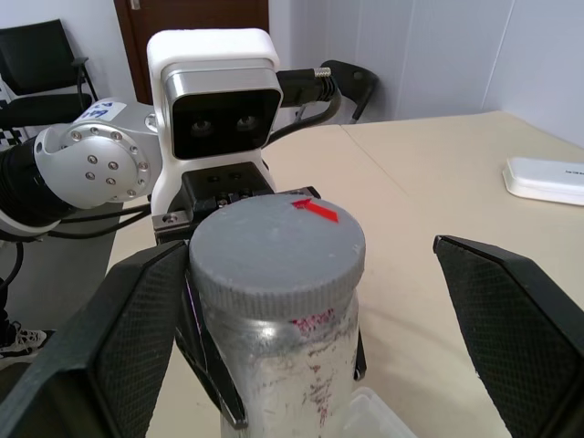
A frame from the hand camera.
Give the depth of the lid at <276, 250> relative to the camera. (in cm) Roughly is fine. About 9 centimeters
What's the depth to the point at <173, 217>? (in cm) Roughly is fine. About 16 centimeters
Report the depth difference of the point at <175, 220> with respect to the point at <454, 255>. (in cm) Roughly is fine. About 6 centimeters
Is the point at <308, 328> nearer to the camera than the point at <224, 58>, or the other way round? The point at <308, 328>
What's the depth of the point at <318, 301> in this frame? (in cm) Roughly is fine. About 8 centimeters
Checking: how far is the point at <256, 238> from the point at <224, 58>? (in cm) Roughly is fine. About 7 centimeters
